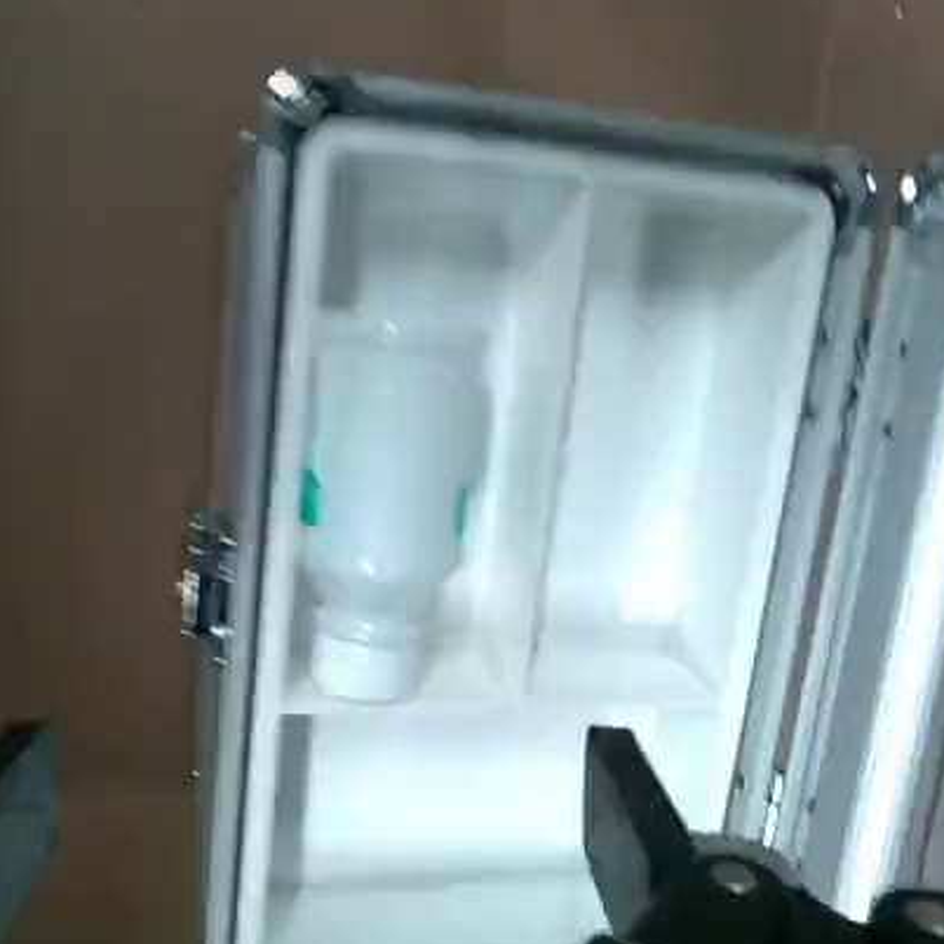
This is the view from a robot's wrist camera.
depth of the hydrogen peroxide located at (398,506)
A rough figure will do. 220 millimetres.
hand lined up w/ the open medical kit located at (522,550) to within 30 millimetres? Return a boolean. False
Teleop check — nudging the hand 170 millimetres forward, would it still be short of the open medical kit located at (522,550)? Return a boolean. False
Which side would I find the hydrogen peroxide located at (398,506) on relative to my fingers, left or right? Right.
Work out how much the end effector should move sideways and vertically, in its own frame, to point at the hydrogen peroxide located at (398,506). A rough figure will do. Right by 13 millimetres, then up by 28 millimetres.
